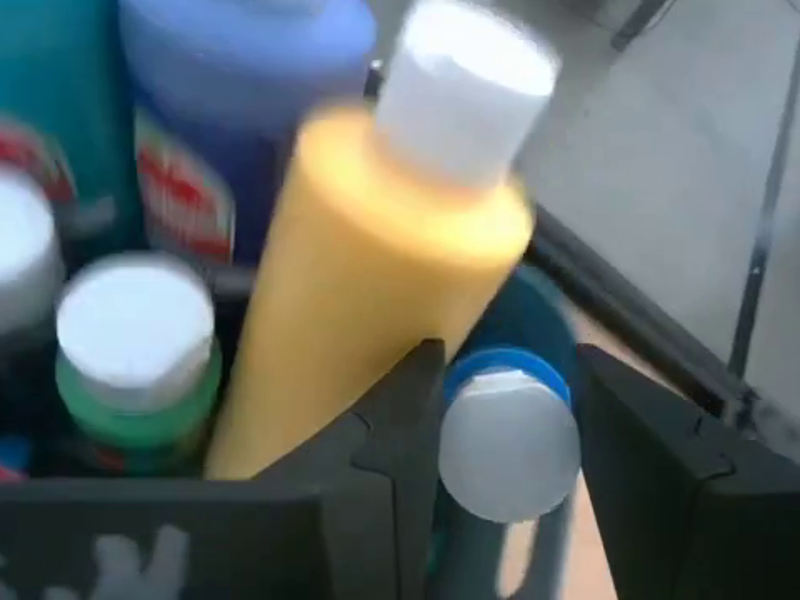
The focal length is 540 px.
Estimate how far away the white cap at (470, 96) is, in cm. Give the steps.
Actual size ≈ 2.6 cm
Edges: (394, 58), (531, 127)
Size in the image = √((531 − 394)² + (127 − 58)²) = 153 px
Distance = focal length × actual size / size in the image = 540 × 2.6 / 153 = 9.2 cm
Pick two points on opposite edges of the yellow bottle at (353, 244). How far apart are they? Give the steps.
Actual size ≈ 4.3 cm
Edges: (274, 220), (495, 289)
Size in the image = √((495 − 274)² + (289 − 220)²) = 232 px
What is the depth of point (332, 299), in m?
0.098
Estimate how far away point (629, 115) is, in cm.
211.3
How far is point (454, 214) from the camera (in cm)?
9.8
